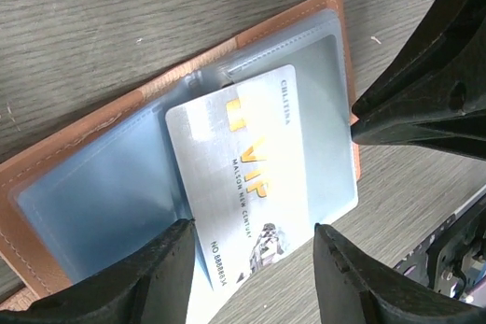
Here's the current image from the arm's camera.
Input: 0.06 m forward along the gripper axis — would that still leave it short of the silver credit card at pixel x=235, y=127?
[1] Yes [2] No
Output: 2
Input: What's the left-right separation from the fingertips to the silver credit card, in metres?
Output: left 0.006 m
